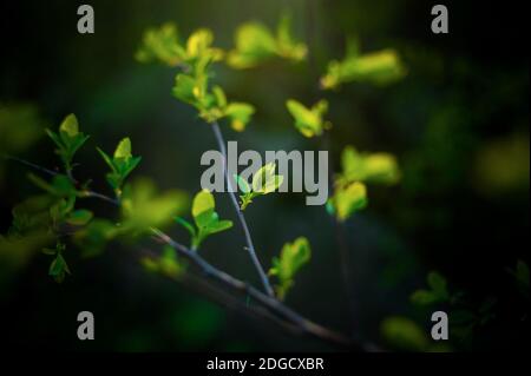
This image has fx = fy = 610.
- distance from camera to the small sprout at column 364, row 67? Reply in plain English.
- Somewhere near 20.7 cm.
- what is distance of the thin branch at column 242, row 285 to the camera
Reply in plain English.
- That's 18.2 cm.
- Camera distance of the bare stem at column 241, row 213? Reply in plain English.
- Around 19.9 cm.
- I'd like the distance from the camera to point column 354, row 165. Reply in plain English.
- Close to 20.0 cm.
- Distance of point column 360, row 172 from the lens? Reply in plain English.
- The depth is 20.1 cm.
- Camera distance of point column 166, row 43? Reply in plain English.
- Looks like 22.3 cm.
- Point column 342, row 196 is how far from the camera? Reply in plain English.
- 20.0 cm from the camera.
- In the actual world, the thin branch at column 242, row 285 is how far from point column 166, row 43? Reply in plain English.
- It's about 9.6 cm.
